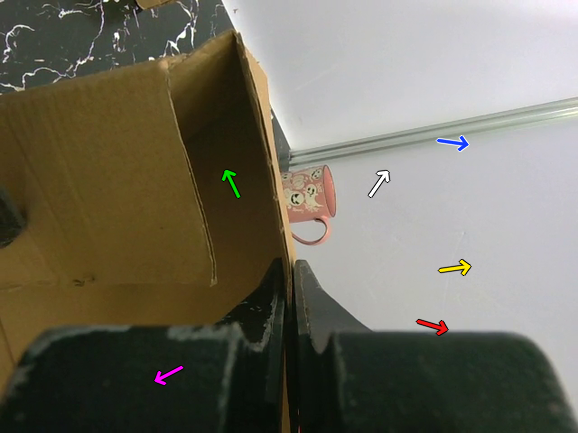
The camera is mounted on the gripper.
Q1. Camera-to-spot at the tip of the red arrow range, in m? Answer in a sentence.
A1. From where the picture was taken, the spot at the tip of the red arrow is about 0.573 meters away.

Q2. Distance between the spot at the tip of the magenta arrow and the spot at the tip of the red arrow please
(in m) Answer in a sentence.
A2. A string stretched from the spot at the tip of the magenta arrow to the spot at the tip of the red arrow would measure 0.623 meters.

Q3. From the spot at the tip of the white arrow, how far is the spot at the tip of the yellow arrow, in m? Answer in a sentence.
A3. As the crow flies, the spot at the tip of the white arrow to the spot at the tip of the yellow arrow is 0.269 meters.

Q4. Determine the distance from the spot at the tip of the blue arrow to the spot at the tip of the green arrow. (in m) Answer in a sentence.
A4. Between the spot at the tip of the blue arrow and the spot at the tip of the green arrow, the distance is 0.748 meters.

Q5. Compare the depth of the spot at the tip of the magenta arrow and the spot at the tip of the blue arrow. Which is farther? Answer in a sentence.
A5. Seen from the camera, of the spot at the tip of the magenta arrow and the spot at the tip of the blue arrow the further one is the spot at the tip of the blue arrow.

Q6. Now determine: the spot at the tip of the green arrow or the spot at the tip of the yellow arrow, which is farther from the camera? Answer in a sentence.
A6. Out of the spot at the tip of the green arrow and the spot at the tip of the yellow arrow, the one further from the camera is the spot at the tip of the yellow arrow.

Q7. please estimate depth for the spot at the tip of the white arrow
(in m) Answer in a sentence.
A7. From where the picture was taken, the spot at the tip of the white arrow is about 0.782 meters away.

